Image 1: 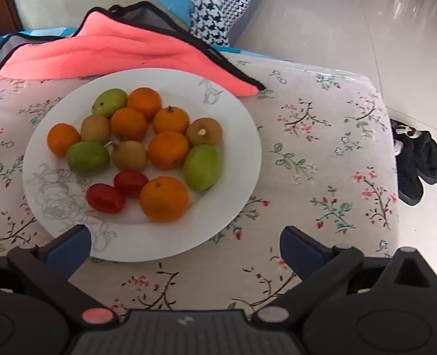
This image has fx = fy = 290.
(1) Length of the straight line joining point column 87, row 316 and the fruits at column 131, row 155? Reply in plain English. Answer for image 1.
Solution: About 17.3 centimetres apart.
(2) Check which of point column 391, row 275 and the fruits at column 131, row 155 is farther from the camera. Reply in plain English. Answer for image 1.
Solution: That's the fruits at column 131, row 155.
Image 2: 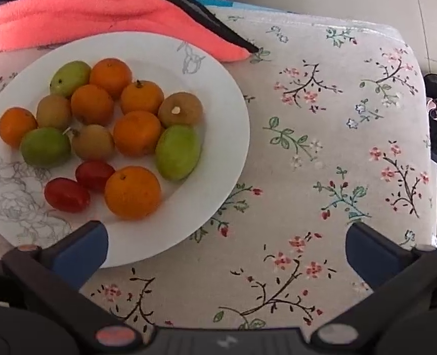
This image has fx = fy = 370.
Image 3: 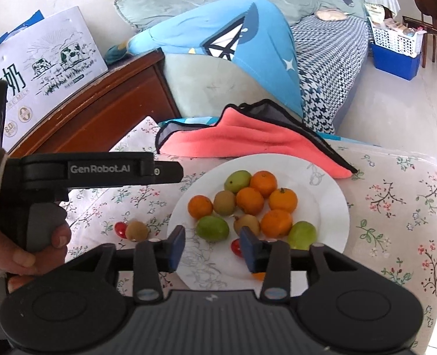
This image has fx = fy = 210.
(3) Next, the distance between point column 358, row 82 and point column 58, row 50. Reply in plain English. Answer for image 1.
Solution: That's roughly 36.5 centimetres.
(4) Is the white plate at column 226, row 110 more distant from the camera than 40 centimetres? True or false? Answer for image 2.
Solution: False.
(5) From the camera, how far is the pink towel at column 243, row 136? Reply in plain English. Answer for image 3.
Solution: The camera is 32.5 centimetres from the pink towel at column 243, row 136.
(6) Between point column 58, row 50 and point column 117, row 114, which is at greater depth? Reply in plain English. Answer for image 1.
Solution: Point column 58, row 50 lies farther out.
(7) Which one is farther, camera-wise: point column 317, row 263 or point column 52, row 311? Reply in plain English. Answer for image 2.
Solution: Point column 317, row 263 sits farther back.
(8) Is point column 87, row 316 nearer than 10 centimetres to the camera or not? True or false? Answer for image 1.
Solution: True.
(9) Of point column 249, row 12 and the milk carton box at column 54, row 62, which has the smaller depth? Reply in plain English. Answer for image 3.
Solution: The closer one is point column 249, row 12.
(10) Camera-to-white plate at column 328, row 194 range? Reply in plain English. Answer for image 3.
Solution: 22.0 centimetres from the camera.
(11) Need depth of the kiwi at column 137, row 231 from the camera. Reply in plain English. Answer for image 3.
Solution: Looks like 25.2 centimetres.
